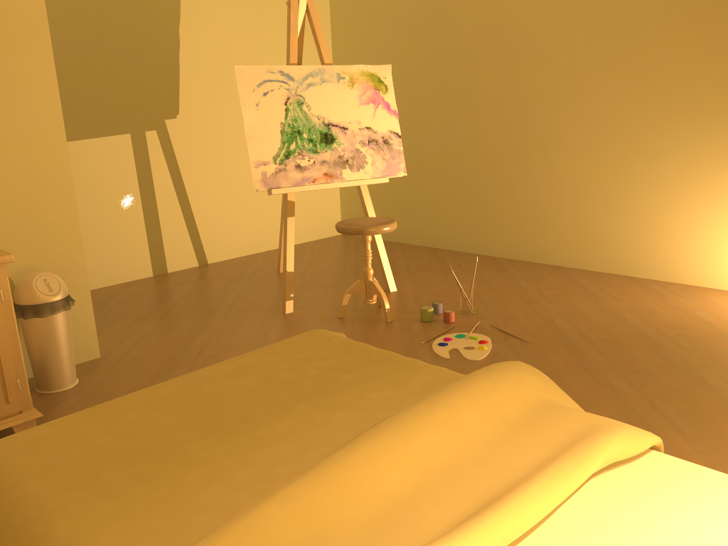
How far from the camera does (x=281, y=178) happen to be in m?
3.69

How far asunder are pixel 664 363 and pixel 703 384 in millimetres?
234

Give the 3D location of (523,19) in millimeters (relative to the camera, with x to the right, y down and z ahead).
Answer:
(1117, -1775, 4414)

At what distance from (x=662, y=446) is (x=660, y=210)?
2.98m

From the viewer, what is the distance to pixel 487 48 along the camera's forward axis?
4.66 m

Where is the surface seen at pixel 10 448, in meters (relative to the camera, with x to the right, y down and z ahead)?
(-0.82, 0.41, 1.46)

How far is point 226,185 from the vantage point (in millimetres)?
5204

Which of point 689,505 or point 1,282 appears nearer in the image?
point 689,505

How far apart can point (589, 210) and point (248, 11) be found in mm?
3109

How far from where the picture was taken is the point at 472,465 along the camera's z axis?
4.30 ft

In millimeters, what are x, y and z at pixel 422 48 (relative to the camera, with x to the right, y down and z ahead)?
(472, -1805, 5074)

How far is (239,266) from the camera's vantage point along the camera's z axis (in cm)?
506

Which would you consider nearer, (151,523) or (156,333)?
(151,523)

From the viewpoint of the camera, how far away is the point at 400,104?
5351 mm

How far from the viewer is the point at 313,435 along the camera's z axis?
1.45 m

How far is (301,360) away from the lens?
1.91 meters

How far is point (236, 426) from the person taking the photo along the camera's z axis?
1.52 metres

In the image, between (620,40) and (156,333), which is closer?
(156,333)

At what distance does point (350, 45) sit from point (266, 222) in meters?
1.75

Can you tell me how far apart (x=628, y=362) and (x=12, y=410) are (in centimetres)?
253

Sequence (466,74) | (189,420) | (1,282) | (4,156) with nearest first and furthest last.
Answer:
1. (189,420)
2. (1,282)
3. (4,156)
4. (466,74)

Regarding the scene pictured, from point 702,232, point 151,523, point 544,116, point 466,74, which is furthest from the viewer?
point 466,74

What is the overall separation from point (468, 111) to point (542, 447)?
12.8 ft
